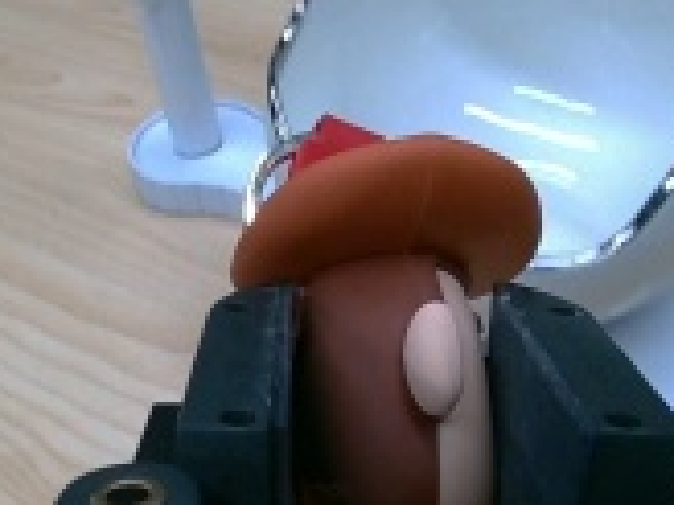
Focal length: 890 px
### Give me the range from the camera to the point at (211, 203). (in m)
It's 0.351 m away.

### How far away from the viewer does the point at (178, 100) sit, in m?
About 0.345 m from the camera.

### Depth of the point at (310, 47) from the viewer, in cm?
Around 27.6 cm.

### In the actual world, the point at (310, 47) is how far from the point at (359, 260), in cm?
About 18.2 cm apart.

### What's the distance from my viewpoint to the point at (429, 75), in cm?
The camera is 31.7 cm from the point at (429, 75).

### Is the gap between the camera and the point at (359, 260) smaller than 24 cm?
Yes

